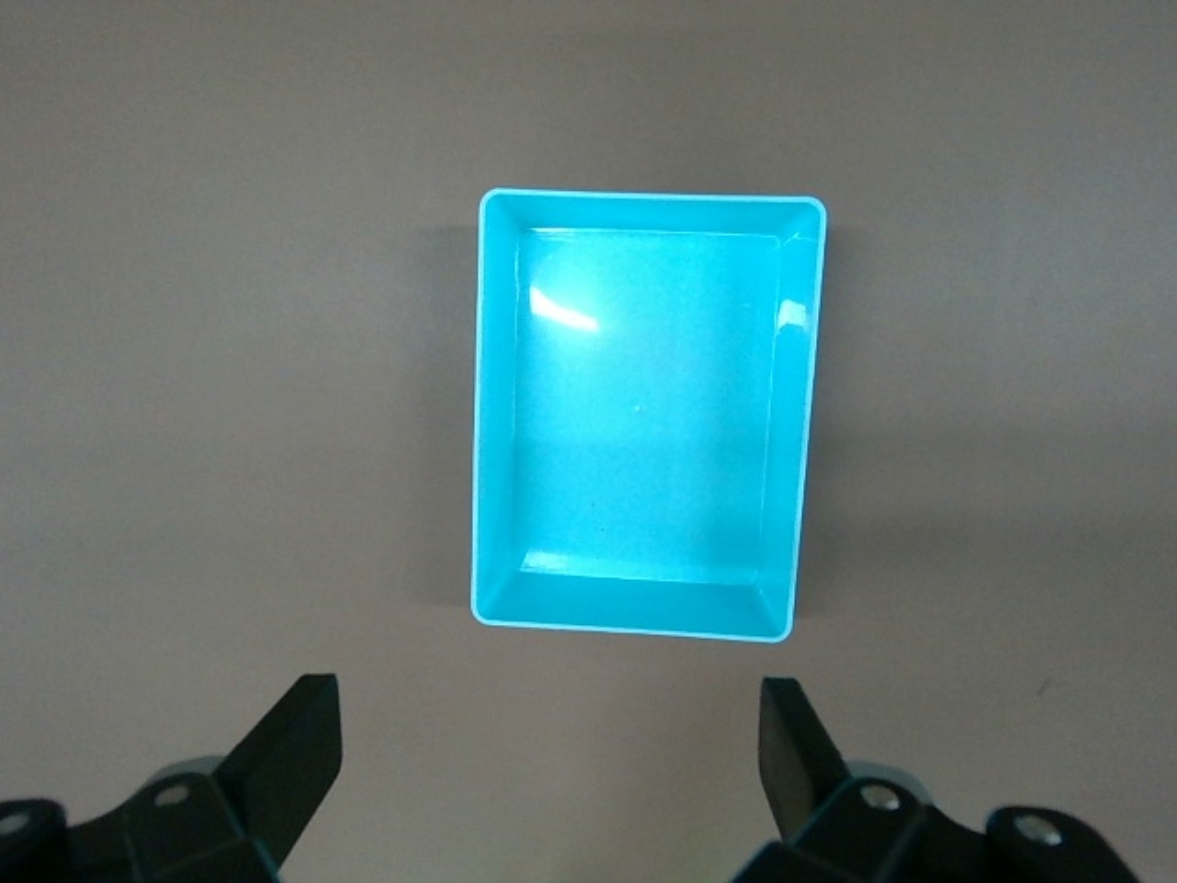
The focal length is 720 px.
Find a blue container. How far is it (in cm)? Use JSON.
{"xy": [644, 424], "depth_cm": 61.4}
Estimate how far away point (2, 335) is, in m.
0.636
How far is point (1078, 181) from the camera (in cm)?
56.6
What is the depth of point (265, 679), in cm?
66.8
